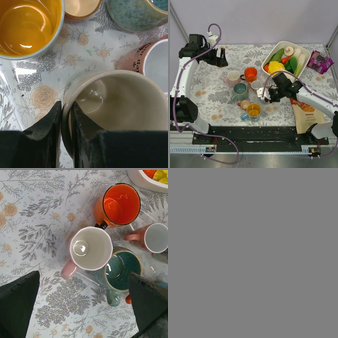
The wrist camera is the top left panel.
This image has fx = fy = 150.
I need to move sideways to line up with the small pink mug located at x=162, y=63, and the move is 5 in to the right.
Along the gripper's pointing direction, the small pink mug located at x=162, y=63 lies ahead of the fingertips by 3 in.
